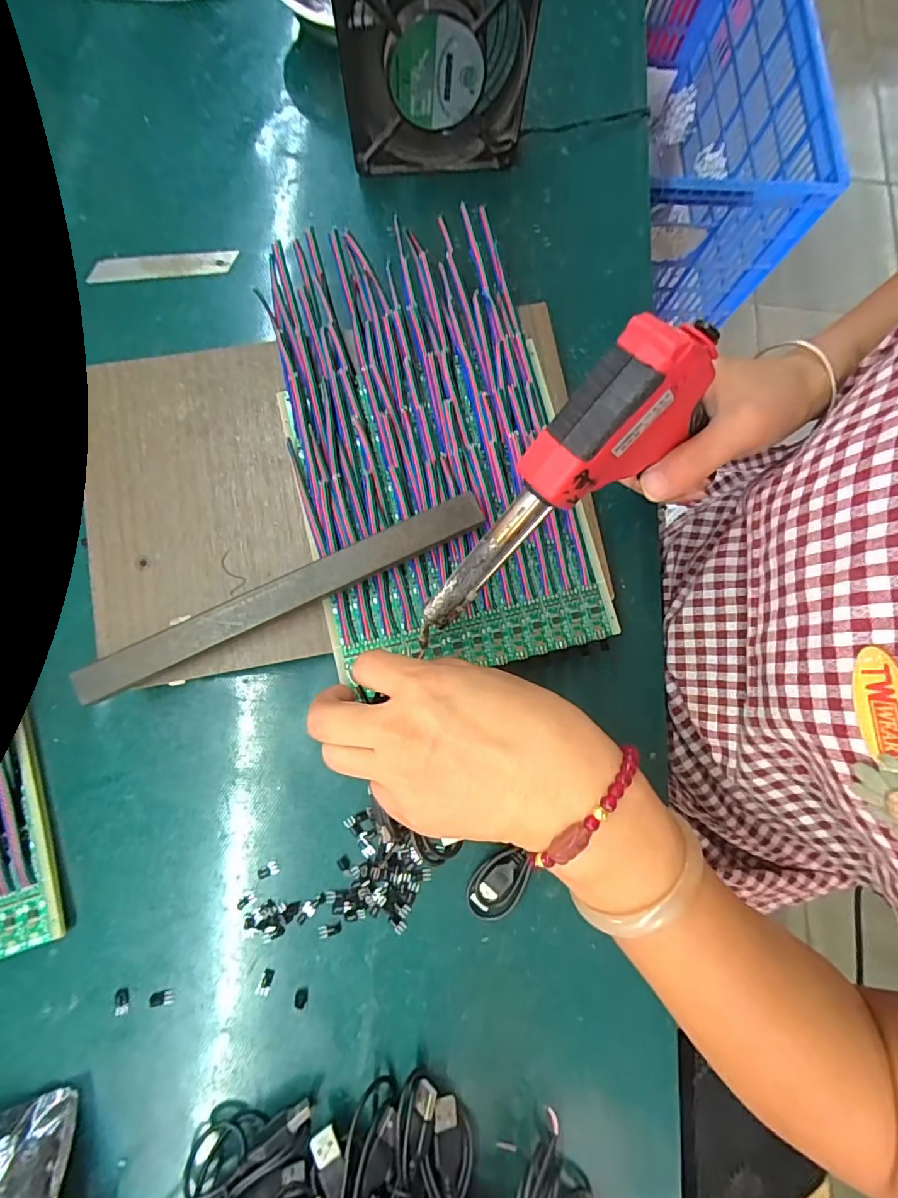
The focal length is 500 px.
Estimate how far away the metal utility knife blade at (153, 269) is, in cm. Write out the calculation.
Edge pixels: (90, 272), (235, 263)
Real size ≈ 10.3 cm
Size in pixels = sqrt((235 - 90)^2 + (272 - 263)^2) = 145 px
Distance = focal length * real size / size in pixels = 500 * 10.3 / 145 = 35.5 cm
